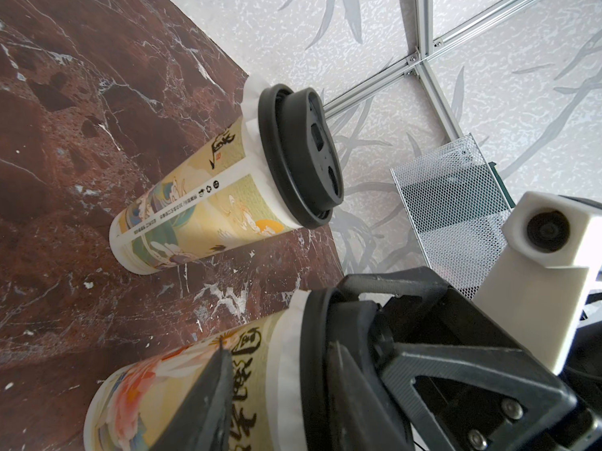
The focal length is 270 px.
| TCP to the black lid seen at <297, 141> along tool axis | 80 mm. |
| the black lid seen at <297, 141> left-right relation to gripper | Right. |
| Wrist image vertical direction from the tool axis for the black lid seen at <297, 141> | Up. |
